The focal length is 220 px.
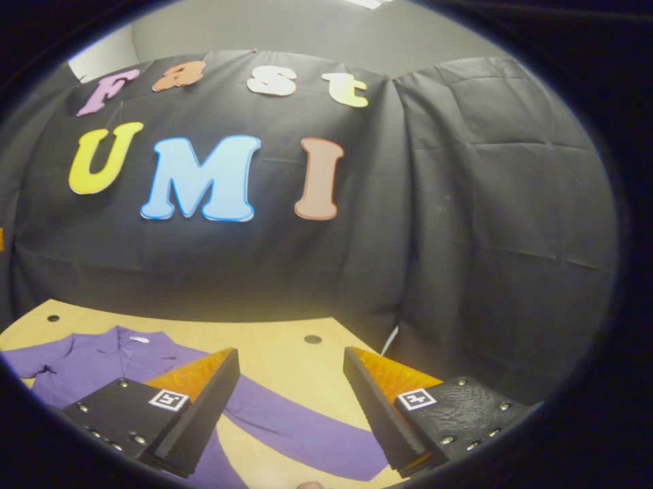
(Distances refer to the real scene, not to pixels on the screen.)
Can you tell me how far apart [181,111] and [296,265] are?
2.416 ft

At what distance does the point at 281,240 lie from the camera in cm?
64.5

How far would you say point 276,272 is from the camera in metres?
0.650

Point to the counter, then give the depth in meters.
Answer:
[273,343], 0.504 meters

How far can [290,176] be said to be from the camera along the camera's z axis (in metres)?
0.635

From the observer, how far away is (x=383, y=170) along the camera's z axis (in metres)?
0.762

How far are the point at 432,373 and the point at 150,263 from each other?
1.008m

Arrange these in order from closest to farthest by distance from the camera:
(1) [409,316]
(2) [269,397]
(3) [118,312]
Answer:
(2) [269,397] < (3) [118,312] < (1) [409,316]

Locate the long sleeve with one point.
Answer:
(300, 427)

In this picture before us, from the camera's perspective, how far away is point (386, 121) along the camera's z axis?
30.01 inches

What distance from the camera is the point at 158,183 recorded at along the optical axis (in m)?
0.478

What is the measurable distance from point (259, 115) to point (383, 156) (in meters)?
0.484

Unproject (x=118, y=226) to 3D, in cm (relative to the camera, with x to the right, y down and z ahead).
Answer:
(-62.2, -7.1, 42.7)

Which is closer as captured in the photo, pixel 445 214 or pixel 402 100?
pixel 445 214

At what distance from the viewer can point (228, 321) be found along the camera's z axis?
59.4 centimetres

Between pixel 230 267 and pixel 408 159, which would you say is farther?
pixel 408 159

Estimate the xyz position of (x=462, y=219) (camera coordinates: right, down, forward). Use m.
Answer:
(0.451, -0.094, 0.613)

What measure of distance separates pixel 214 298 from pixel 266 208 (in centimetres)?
34.7

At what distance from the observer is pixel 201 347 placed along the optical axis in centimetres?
41.4
